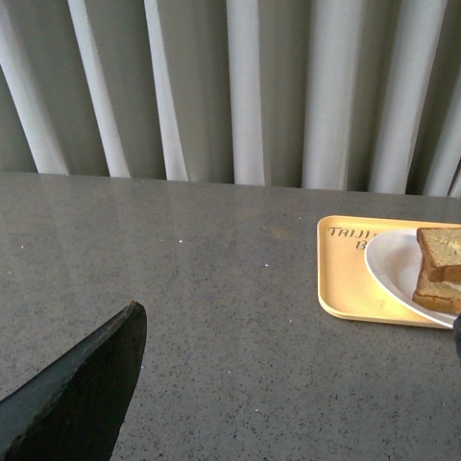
### How far is the white plate at (x=393, y=268) displaced sideways from the gripper fingers, in centimetres?
15.6 centimetres to the right.

### What's the forward offset of the yellow tray at (x=345, y=279) from the fingertips along the tool axis, in centimetres?
32.3 centimetres.

### Can you confirm the yellow tray at (x=345, y=279) lies to the right of the end effector?
Yes.

